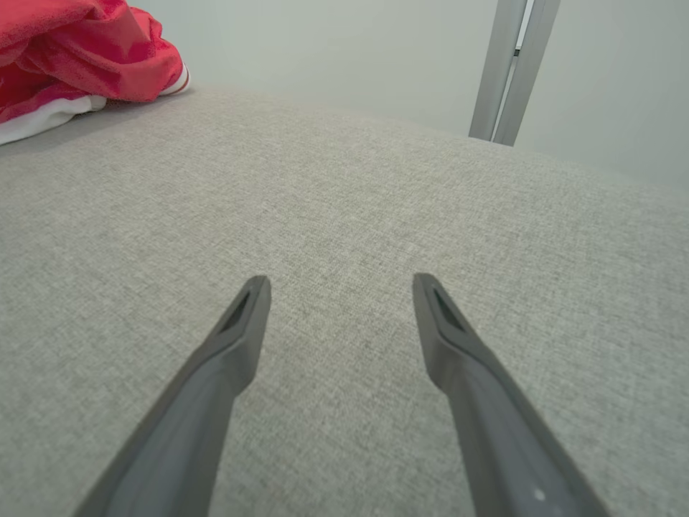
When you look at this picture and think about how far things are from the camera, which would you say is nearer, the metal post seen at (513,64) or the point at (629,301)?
The point at (629,301)

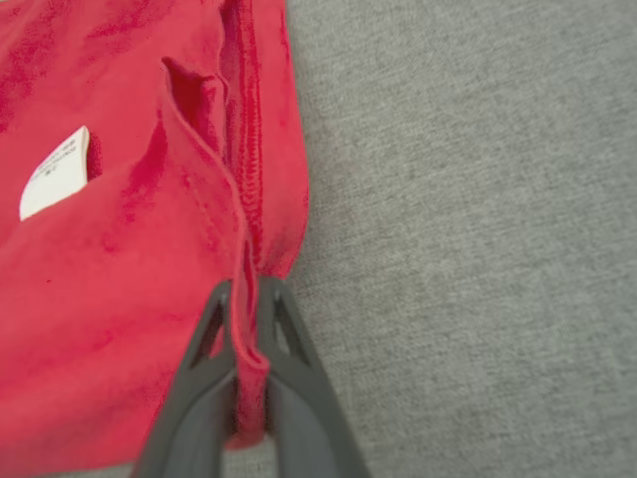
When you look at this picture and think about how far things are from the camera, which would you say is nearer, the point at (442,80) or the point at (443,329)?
The point at (443,329)

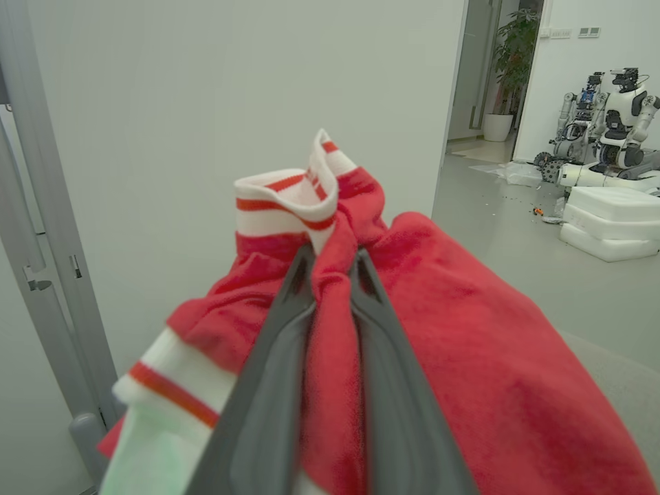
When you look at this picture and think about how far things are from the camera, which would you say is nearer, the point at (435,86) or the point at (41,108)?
The point at (41,108)

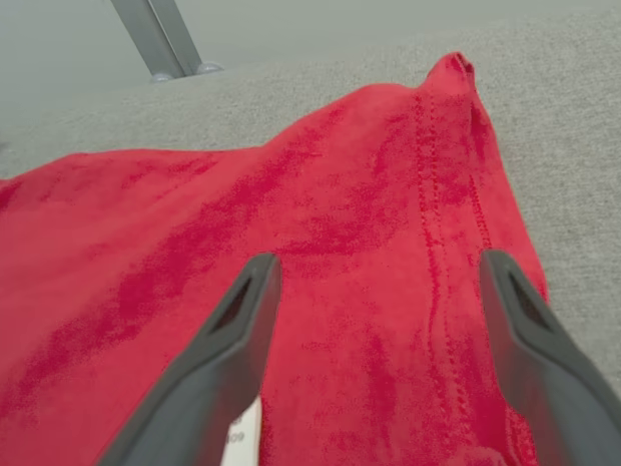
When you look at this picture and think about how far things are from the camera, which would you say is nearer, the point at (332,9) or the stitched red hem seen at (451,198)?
The stitched red hem seen at (451,198)

